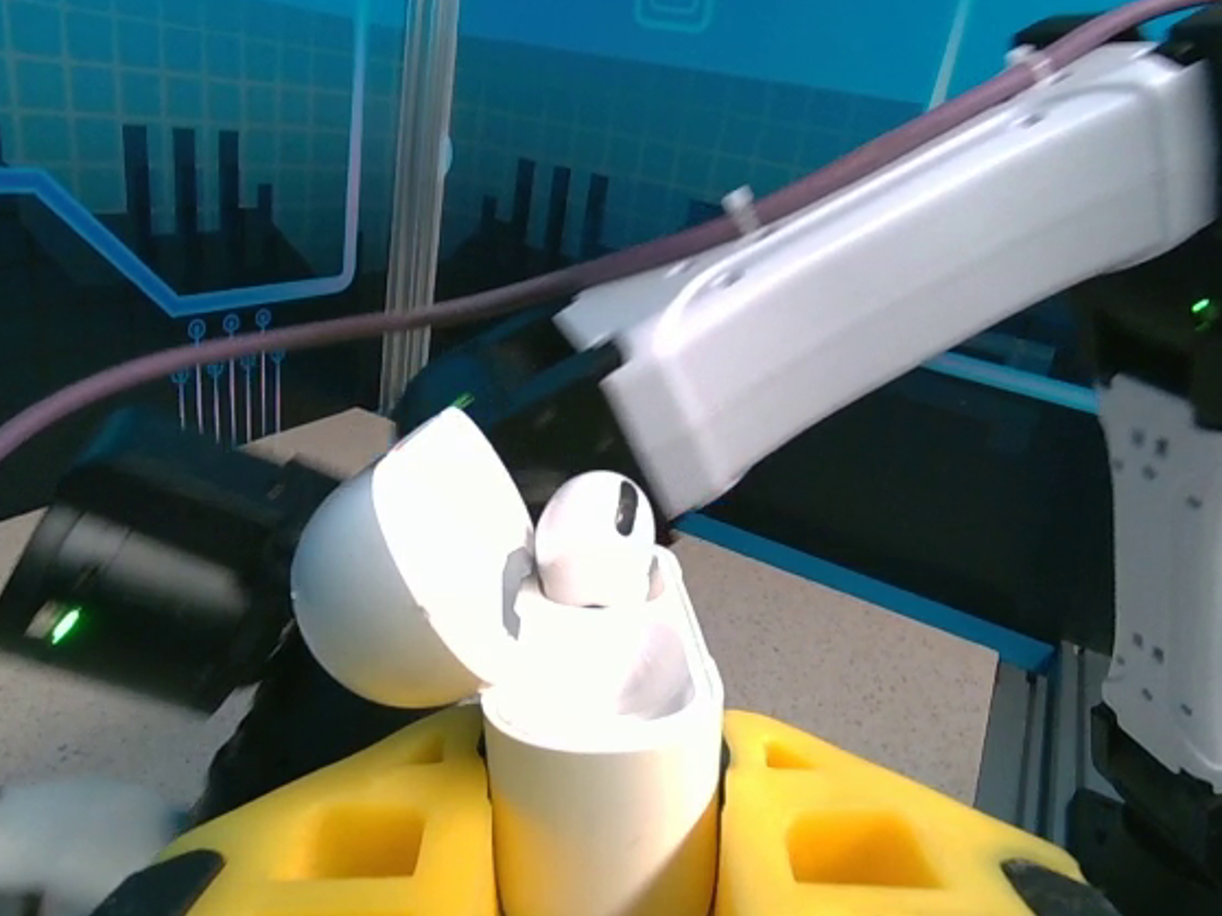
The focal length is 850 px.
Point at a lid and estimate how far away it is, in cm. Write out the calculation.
Position in the image: (414, 560)
Opposite edges: (351, 478), (497, 683)
Span in pixels = √((497 - 351)² + (683 - 478)²) = 252 px
Real span ≈ 2.1 cm
Distance = focal length × real span / span in pixels = 850 × 2.1 / 252 = 7.1 cm
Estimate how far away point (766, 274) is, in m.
0.218
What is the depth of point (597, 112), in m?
0.817
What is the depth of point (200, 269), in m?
0.742
